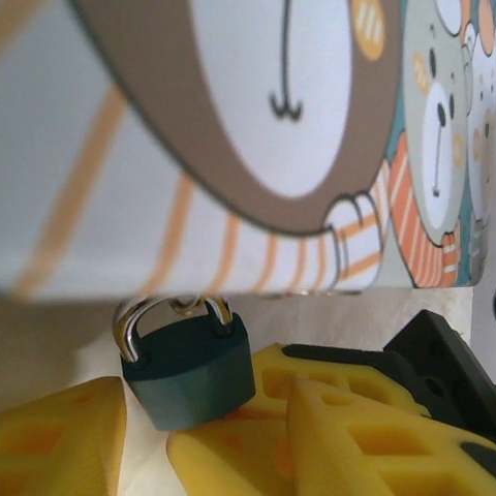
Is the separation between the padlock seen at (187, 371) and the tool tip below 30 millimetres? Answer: yes
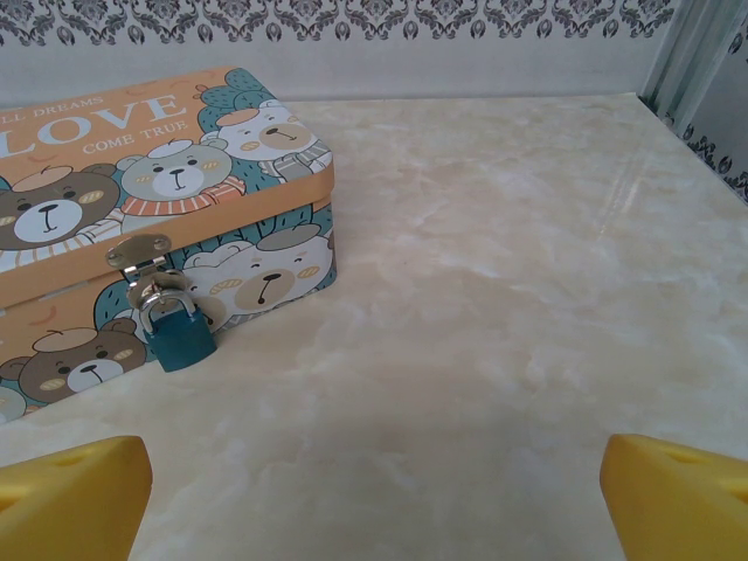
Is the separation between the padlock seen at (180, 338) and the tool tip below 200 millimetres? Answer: yes
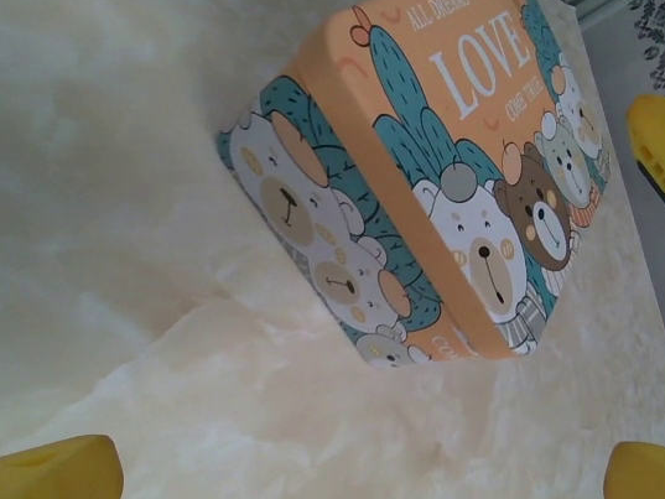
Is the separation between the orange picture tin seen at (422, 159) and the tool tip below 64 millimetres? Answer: no
